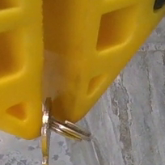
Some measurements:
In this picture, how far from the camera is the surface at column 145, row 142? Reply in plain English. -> The z-distance from the camera to the surface at column 145, row 142 is 16.2 in.
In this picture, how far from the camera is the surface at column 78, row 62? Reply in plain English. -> The z-distance from the camera to the surface at column 78, row 62 is 2.8 in.
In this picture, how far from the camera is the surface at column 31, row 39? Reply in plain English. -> The z-distance from the camera to the surface at column 31, row 39 is 2.2 in.
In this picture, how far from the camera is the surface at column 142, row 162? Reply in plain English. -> The z-distance from the camera to the surface at column 142, row 162 is 16.6 in.
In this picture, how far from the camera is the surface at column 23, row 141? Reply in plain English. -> The z-distance from the camera to the surface at column 23, row 141 is 25.5 in.
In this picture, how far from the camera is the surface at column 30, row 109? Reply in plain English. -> The z-distance from the camera to the surface at column 30, row 109 is 2.6 in.
